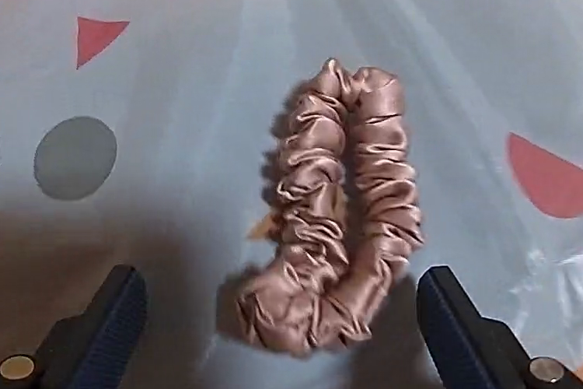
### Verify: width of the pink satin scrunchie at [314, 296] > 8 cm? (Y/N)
N

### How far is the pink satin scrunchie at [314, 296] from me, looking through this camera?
11.2 cm

